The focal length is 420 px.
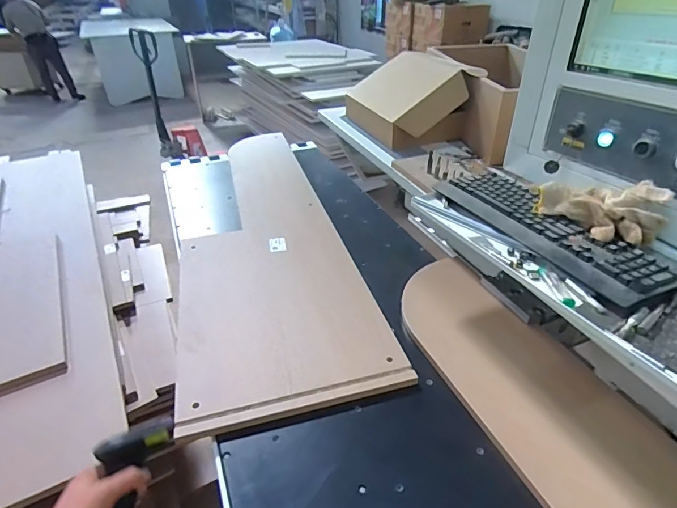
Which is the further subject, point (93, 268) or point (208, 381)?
point (93, 268)

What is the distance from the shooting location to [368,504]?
584mm

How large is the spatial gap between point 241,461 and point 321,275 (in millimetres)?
451

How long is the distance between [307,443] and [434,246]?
135.7cm

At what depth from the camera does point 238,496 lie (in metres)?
0.587

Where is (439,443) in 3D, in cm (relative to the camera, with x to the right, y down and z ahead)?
(15.7, 29.3, 65.8)

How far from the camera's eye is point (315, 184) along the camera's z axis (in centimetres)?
140.0

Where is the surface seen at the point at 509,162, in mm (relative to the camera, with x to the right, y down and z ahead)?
(373, -200, 925)

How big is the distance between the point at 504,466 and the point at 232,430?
0.416m

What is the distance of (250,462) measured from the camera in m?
0.631

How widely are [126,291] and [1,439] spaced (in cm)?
53.1

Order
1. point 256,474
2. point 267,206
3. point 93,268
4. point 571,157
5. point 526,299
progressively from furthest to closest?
point 267,206 → point 93,268 → point 526,299 → point 571,157 → point 256,474

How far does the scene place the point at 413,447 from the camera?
25.70 inches

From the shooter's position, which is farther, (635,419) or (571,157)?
(571,157)

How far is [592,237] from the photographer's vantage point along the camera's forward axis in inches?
27.08

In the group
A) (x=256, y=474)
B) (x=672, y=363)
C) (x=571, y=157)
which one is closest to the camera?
(x=672, y=363)

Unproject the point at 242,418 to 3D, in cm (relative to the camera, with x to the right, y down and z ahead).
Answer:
(-15.5, 26.3, 68.2)

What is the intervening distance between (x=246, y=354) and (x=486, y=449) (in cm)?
42.9

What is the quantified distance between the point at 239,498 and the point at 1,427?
21.91 inches

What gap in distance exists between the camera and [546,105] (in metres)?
0.815

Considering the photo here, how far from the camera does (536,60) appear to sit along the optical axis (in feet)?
2.641

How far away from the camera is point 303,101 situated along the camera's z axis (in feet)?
8.764

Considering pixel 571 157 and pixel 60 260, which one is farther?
pixel 60 260
